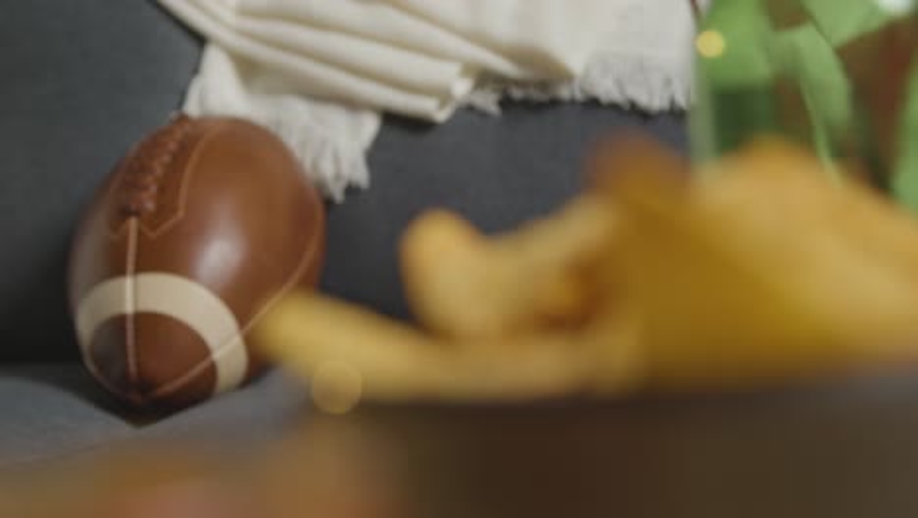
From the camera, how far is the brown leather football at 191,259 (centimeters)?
135 cm
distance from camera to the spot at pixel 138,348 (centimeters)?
132 cm
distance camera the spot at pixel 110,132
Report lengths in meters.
1.56 m
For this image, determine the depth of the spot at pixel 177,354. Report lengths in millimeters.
1317 mm
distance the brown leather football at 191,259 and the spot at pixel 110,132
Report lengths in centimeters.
25 cm
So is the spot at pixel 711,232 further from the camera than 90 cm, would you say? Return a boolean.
false
